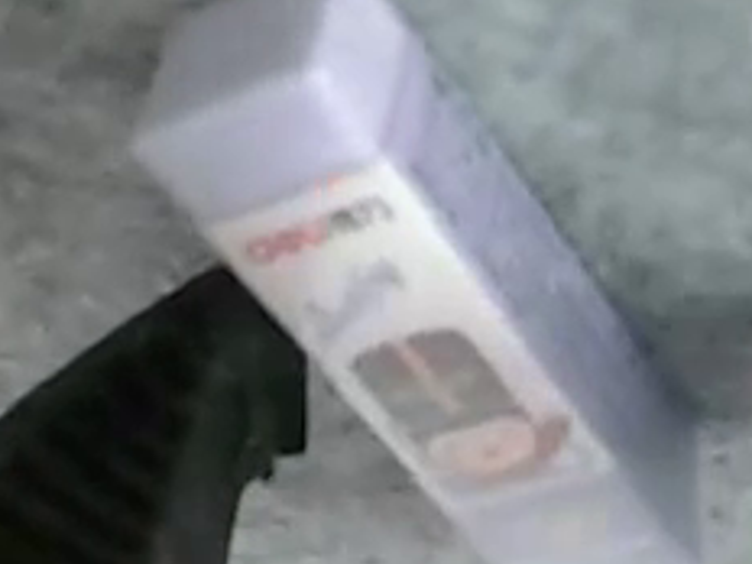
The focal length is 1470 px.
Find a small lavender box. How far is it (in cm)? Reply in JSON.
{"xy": [410, 277], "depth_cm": 11.1}
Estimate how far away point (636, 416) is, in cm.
12.4
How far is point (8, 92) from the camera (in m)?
0.12
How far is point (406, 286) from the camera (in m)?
0.11
